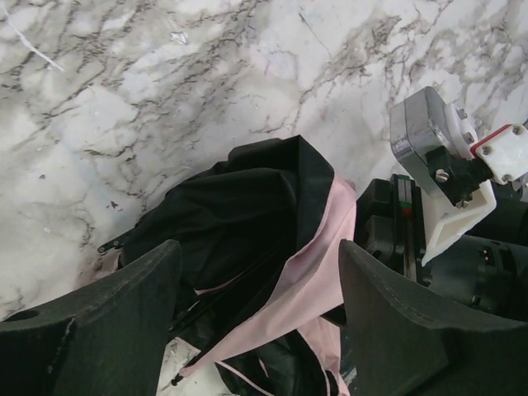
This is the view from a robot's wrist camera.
Would lining up on the pink fabric at [305, 294] mean heading right?
yes
